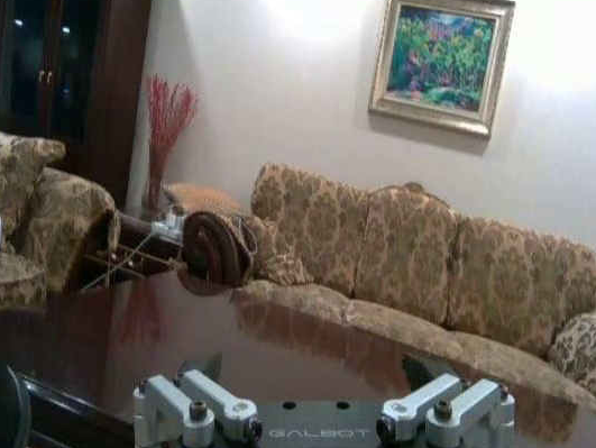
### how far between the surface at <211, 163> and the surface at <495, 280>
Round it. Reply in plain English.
The distance is about 7 feet.

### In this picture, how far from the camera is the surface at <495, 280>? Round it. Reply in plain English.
I'd estimate 7 feet.

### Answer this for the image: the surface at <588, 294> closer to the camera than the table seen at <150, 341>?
No

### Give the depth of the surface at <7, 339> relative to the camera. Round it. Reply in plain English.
Estimated at 2 feet.

